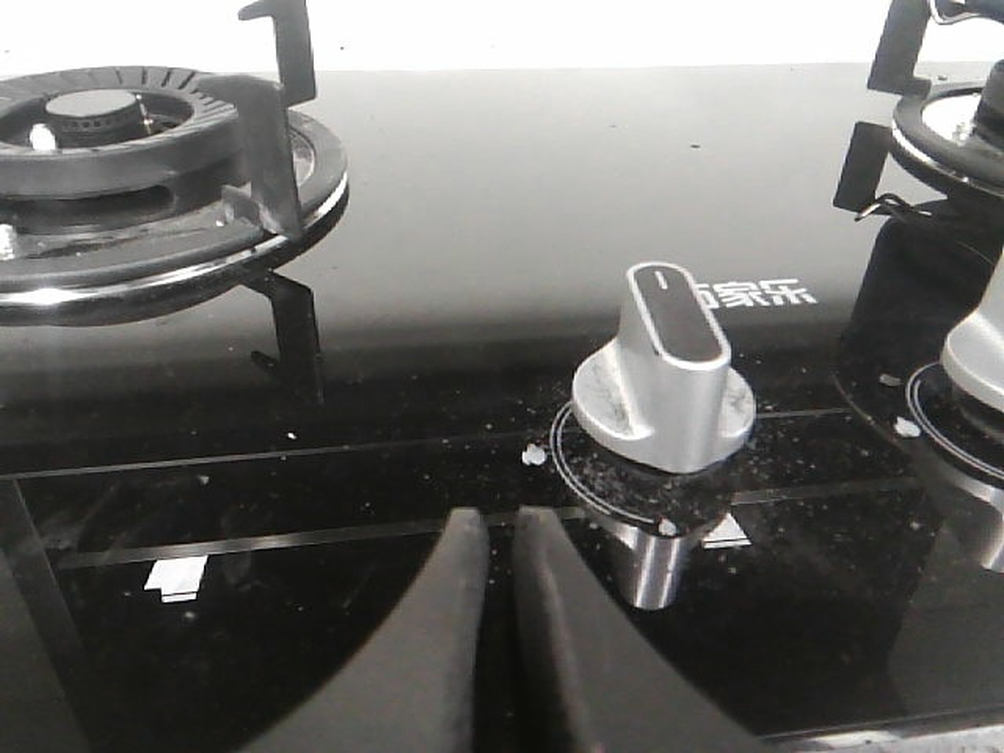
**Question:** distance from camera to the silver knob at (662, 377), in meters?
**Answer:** Approximately 0.158 meters.

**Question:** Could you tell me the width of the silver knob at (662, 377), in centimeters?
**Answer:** Approximately 3.7 centimeters.

